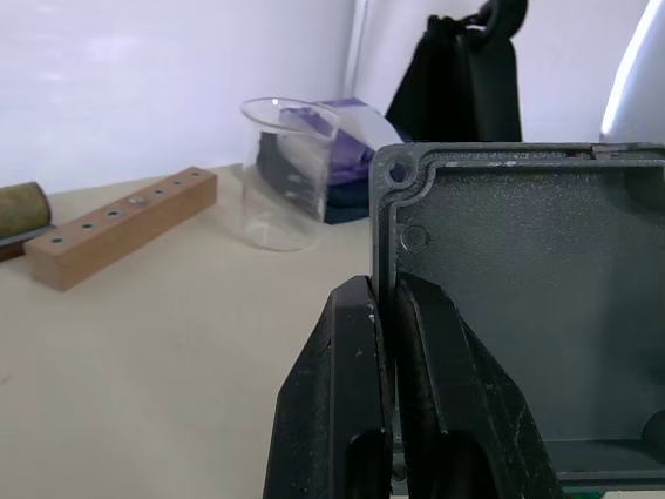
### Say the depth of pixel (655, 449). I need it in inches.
4.0 in.

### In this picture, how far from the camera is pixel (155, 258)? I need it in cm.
40.1 cm.

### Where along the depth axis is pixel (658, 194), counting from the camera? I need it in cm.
9.4 cm.

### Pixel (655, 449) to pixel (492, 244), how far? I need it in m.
0.059 m.

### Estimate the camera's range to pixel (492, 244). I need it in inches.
4.1 in.

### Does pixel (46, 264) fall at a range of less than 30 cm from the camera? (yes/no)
No.

